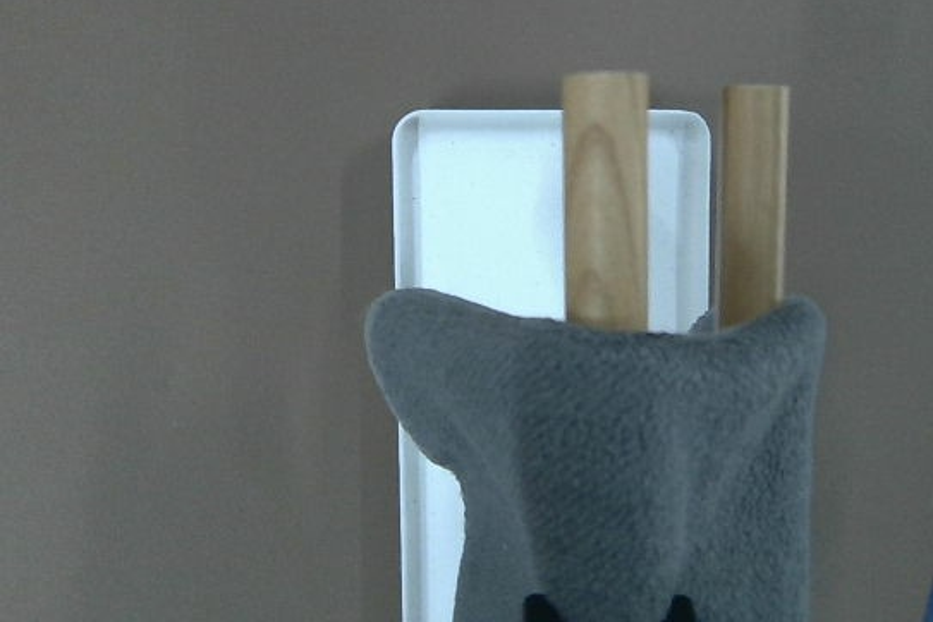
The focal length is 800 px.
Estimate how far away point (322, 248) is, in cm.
26.7
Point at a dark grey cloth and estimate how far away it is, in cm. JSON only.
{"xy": [631, 466], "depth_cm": 11.9}
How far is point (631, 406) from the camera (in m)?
0.121
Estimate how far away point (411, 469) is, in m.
0.278
